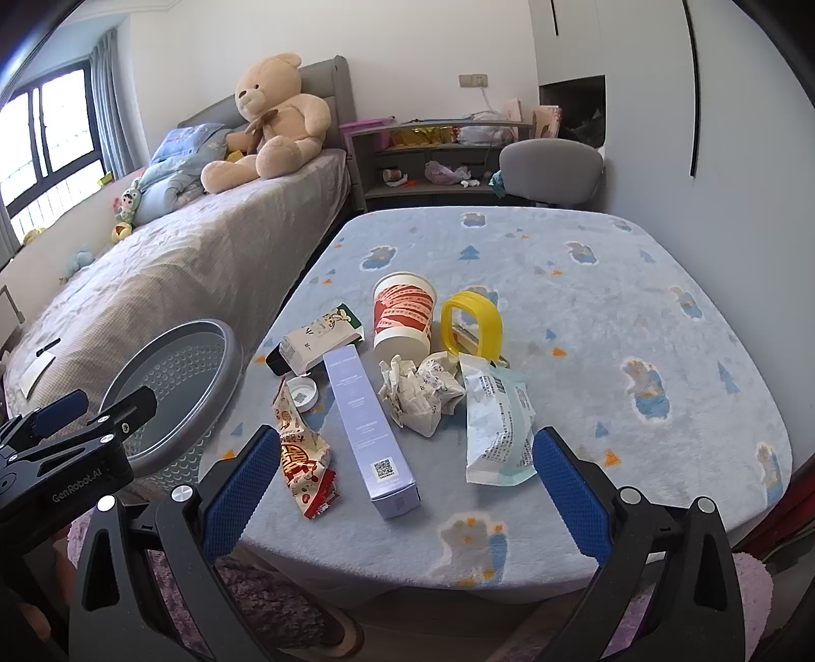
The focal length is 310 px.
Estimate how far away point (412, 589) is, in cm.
18.0
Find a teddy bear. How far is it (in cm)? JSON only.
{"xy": [290, 122], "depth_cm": 126.4}
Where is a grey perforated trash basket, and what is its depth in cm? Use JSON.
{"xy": [191, 366], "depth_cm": 43.3}
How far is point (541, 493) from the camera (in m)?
0.20
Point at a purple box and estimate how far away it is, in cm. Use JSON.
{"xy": [386, 472], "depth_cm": 19.1}
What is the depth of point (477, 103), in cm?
144.7
